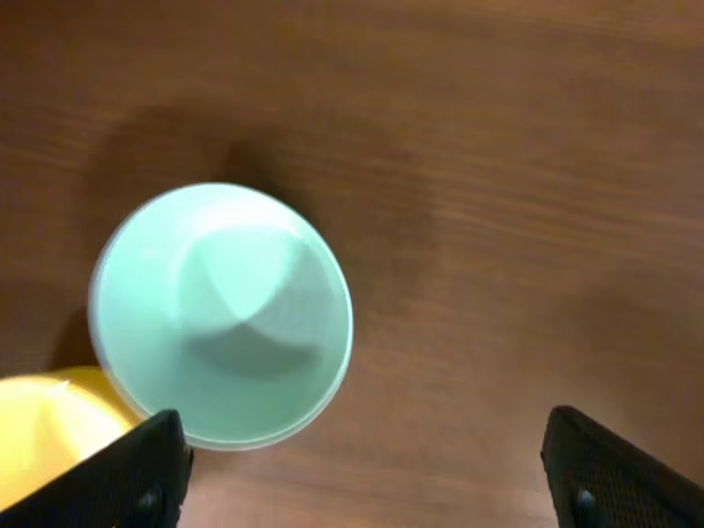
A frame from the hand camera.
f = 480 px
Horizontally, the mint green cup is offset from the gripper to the left.
